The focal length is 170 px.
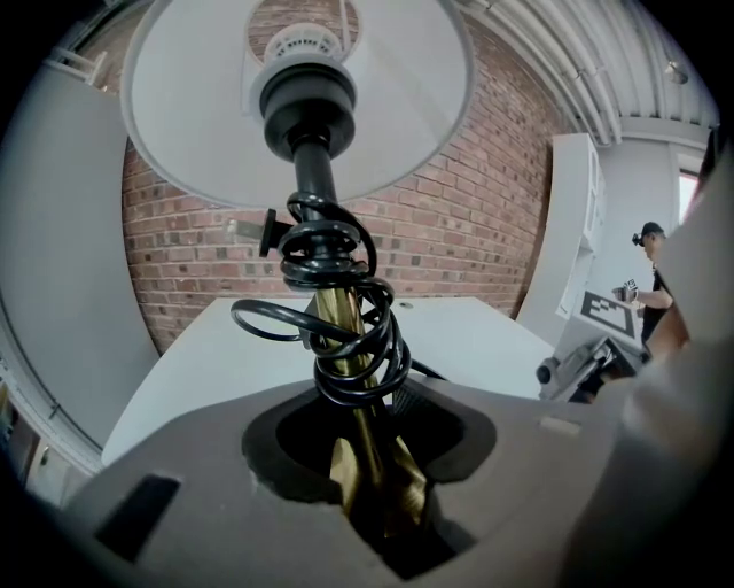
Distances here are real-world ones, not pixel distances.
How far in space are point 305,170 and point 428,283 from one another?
75.4 cm

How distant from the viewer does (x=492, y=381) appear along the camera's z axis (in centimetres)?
34.7

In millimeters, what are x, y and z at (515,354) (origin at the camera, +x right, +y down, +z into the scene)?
(483, 203, 444)

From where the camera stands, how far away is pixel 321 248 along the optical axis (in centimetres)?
7.9

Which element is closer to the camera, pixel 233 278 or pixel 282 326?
pixel 282 326

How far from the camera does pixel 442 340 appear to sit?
494 mm

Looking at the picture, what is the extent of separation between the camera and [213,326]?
0.396m

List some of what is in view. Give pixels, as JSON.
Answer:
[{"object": "shade", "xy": [389, 114]}, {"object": "desk", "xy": [196, 362]}, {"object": "black cord", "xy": [329, 278]}]

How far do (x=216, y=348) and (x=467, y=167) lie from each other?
1.092 m

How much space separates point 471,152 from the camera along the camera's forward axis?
0.575m

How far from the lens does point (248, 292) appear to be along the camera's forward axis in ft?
1.866

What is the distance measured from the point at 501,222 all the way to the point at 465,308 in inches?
20.80

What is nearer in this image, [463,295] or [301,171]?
[301,171]

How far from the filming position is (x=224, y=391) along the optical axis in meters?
0.246

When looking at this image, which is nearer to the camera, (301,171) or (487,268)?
(301,171)

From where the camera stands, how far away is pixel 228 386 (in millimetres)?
257

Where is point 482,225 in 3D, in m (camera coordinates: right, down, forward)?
(0.567, -0.327, 0.731)

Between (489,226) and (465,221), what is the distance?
0.596ft
